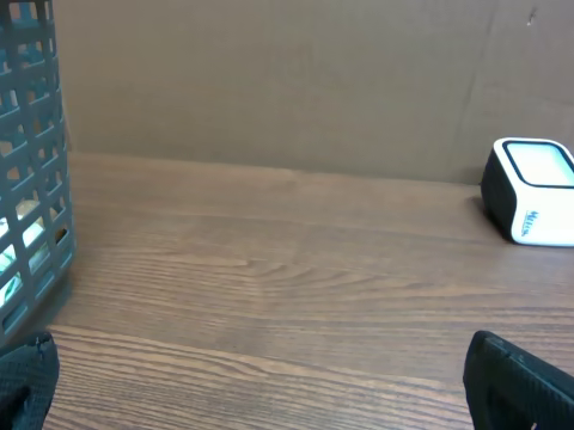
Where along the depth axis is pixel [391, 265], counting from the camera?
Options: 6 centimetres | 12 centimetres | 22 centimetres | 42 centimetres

42 centimetres

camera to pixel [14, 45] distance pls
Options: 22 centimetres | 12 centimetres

22 centimetres

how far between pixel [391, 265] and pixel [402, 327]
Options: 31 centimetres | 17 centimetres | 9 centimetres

9 centimetres

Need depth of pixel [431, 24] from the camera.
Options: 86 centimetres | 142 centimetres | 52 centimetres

52 centimetres

